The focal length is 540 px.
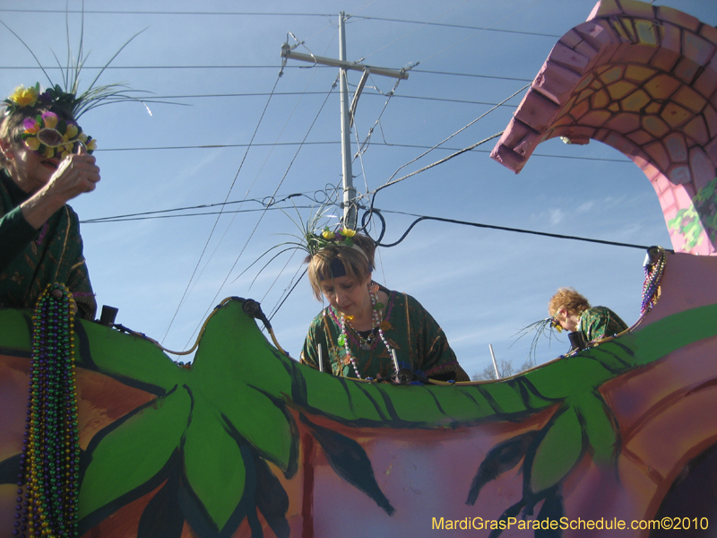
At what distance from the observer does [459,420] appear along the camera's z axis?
1554mm

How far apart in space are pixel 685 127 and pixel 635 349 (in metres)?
0.98

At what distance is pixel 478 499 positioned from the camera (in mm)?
1466

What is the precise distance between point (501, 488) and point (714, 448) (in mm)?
697

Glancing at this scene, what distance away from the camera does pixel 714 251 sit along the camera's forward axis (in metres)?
1.98

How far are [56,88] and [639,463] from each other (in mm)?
1997

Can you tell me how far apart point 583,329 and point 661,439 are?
41.8 inches

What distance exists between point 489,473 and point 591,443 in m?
0.34

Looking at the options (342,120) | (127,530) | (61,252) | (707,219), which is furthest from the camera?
(342,120)

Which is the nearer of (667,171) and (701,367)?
(701,367)

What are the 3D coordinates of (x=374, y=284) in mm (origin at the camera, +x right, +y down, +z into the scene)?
(71, 71, 2453)

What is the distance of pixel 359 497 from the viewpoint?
1.40m

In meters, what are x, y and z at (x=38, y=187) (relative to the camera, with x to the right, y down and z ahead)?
(-0.84, -0.21, 1.43)

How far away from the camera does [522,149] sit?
192 centimetres

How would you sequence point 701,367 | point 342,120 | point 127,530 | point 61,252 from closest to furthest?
point 127,530, point 61,252, point 701,367, point 342,120

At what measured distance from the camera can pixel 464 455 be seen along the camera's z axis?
151cm

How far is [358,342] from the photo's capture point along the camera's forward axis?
226cm

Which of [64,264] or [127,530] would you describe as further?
[64,264]

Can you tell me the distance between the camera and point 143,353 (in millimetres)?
1340

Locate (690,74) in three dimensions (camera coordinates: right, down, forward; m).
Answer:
(1.24, -0.72, 2.02)

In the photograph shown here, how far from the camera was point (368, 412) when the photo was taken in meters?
1.50

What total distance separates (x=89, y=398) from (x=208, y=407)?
27 centimetres

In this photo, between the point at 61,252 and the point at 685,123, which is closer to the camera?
the point at 61,252
